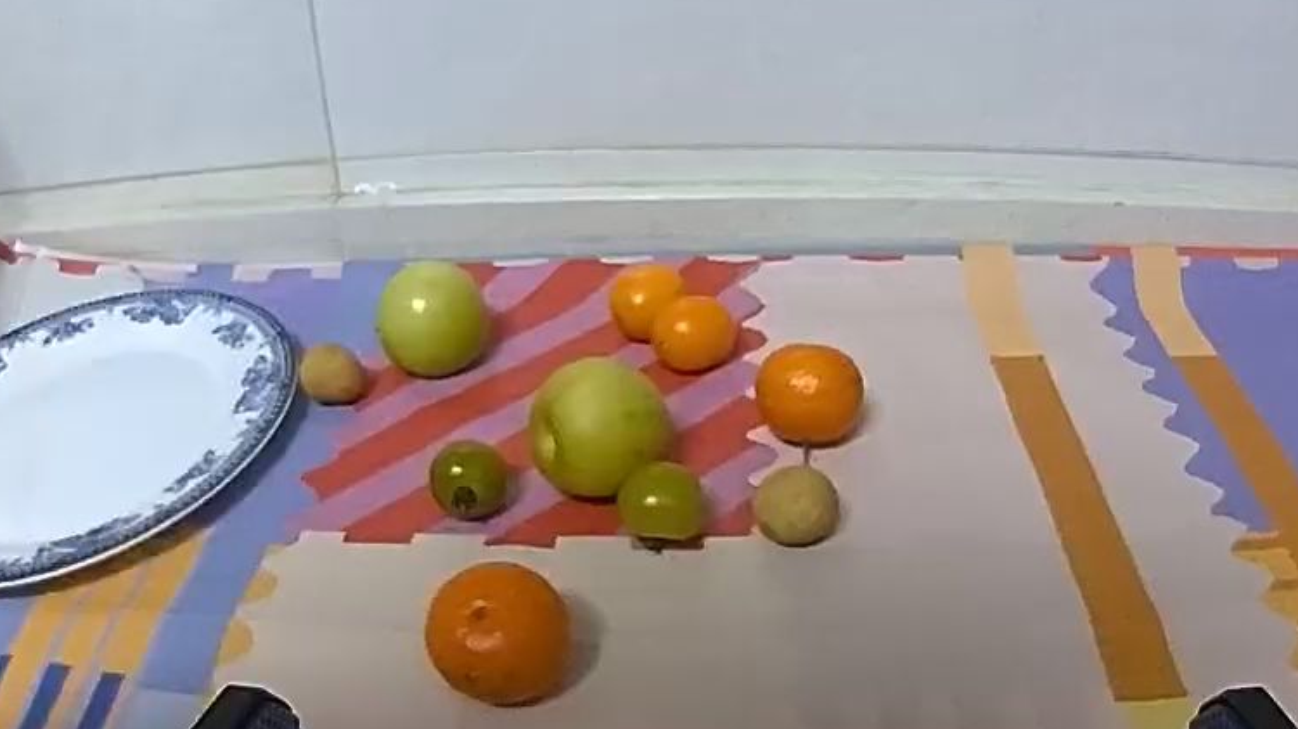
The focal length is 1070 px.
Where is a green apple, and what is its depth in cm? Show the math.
Position in the image: (599, 423)
Opposite edges: (538, 469), (650, 381)
Apparent size = √((650 - 538)² + (469 - 381)²) = 142 px
True size ≈ 4.9 cm
Depth = focal length · true size / apparent size = 1070 · 4.9 / 142 = 36.9 cm
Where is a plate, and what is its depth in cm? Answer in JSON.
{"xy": [99, 423], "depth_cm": 41.1}
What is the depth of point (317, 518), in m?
0.368
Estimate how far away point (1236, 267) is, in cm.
50.4
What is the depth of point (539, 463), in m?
0.369
